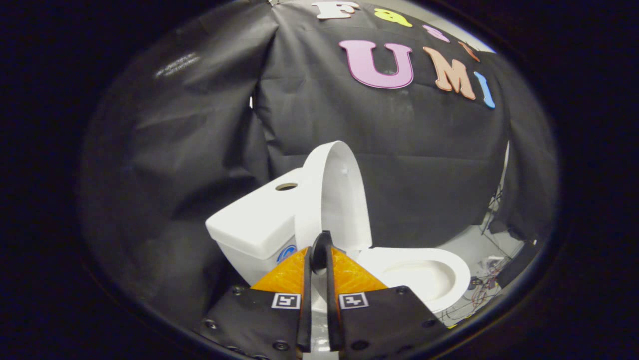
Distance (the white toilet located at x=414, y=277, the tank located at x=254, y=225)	53.6 centimeters
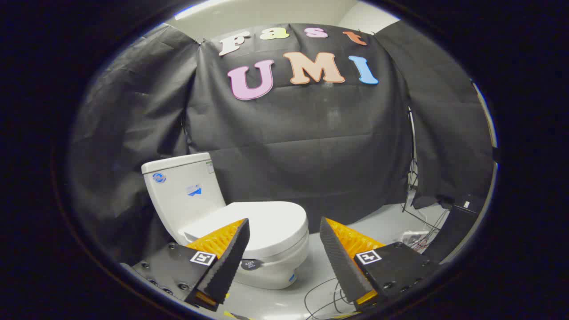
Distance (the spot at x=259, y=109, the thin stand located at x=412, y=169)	115.1 centimeters
